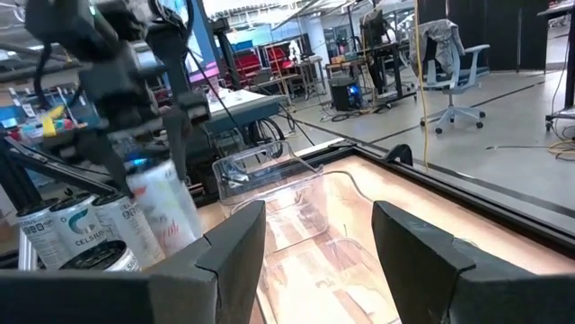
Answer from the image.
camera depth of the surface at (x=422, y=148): 296 cm
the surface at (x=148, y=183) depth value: 32 cm
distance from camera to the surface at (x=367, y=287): 34 cm
